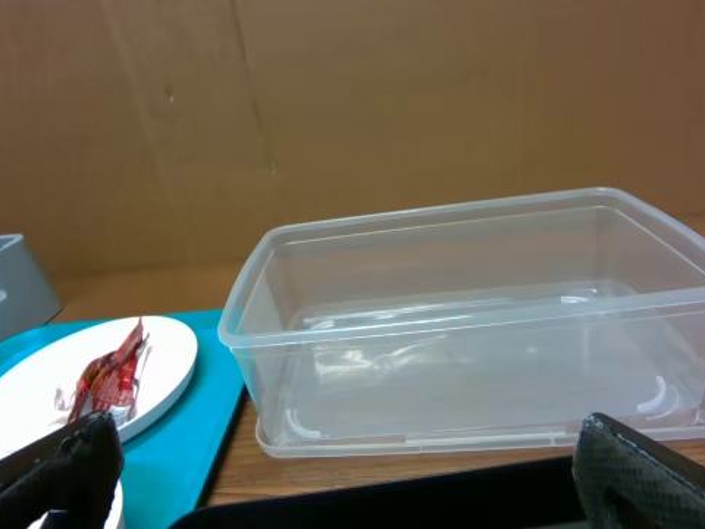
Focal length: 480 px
What distance separates the spot at (197, 68) from the camera?
54.6 cm.
depth from camera for the spot at (475, 368)
Around 29.4 cm.
How far is the spot at (492, 43) from me, looking through this camera?
Somewhere near 51.4 cm.
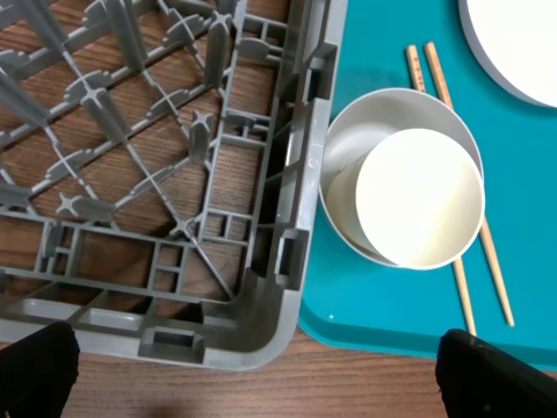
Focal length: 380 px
What distance separates the spot at (521, 345) from the camera?
32.1 cm.
depth from camera for the spot at (28, 344)
Around 7.5 cm.
How far is the spot at (381, 84) from me, looking through this camera?
Somewhere near 30.3 cm.
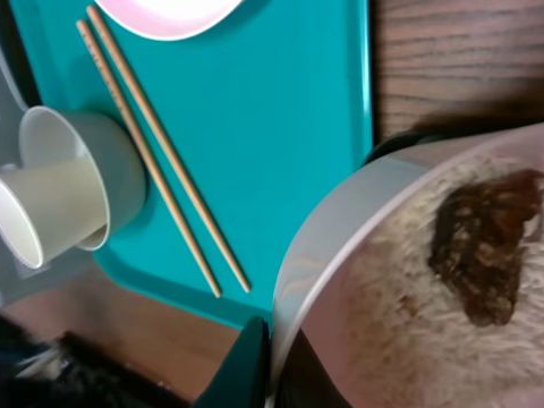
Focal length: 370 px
What distance separates the spot at (105, 159) from the camera?
26.6 cm.
depth from camera for the spot at (48, 117)
Around 29.4 cm.
How far is the spot at (95, 345) from me, looking through this camera?
Somewhere near 51.9 cm.
